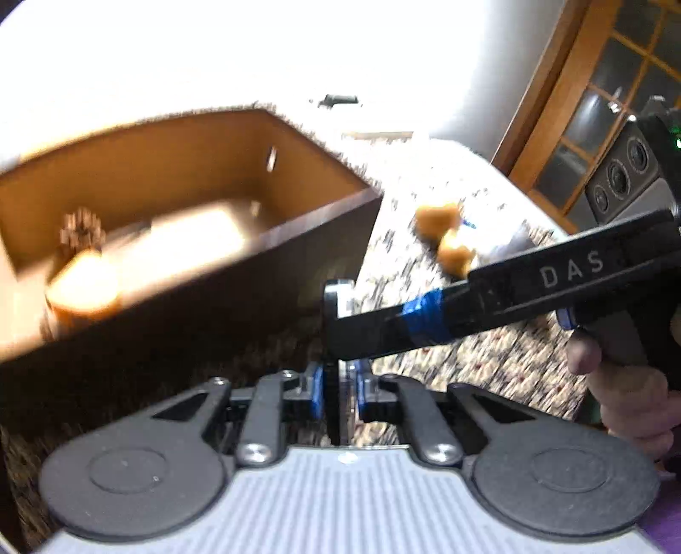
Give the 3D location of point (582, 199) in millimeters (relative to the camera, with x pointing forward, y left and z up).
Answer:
(1237, -1158, 420)

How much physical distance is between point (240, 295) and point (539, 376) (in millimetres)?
283

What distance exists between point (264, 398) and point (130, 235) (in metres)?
0.28

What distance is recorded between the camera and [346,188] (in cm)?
23.9

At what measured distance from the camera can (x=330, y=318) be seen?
0.410ft

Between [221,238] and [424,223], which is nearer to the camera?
[221,238]

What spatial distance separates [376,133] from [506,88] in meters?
0.99

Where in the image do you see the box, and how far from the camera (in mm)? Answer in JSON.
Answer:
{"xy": [212, 307], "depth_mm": 156}

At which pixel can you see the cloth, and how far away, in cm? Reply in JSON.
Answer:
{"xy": [489, 362], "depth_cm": 27.0}

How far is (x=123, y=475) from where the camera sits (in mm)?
41

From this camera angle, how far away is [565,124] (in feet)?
3.73

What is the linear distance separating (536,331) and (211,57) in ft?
2.32

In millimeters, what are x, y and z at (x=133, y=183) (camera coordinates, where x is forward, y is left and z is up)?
(253, 219, 101)

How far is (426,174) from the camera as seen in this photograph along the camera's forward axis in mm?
503

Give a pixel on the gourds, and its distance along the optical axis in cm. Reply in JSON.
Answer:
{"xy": [442, 238], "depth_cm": 33.9}

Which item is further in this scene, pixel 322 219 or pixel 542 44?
pixel 542 44

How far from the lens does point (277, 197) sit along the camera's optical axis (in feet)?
1.10

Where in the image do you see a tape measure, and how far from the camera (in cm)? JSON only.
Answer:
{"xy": [83, 281], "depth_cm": 18.2}

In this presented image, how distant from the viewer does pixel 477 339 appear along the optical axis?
0.29m

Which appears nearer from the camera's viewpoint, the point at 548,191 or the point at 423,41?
the point at 423,41

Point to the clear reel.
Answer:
[338, 298]

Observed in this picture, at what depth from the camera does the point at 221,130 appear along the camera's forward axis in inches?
10.99
